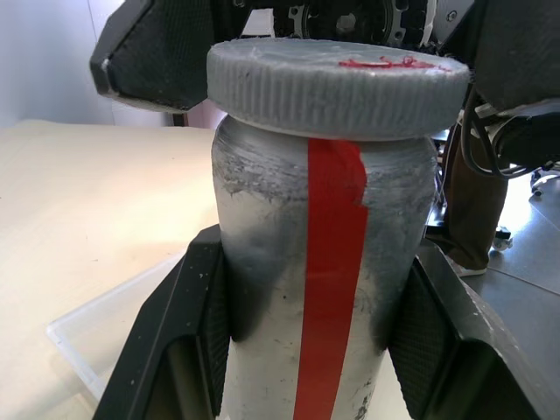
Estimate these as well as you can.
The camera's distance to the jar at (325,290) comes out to 2.5 in.
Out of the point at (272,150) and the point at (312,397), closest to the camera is the point at (272,150).
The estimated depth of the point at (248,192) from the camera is 2.4 in.
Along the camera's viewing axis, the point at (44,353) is 8.1 in out.
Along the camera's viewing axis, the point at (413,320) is 2.8 in out.
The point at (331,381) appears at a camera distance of 3.0 in.
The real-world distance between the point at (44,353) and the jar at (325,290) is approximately 8.5 in.
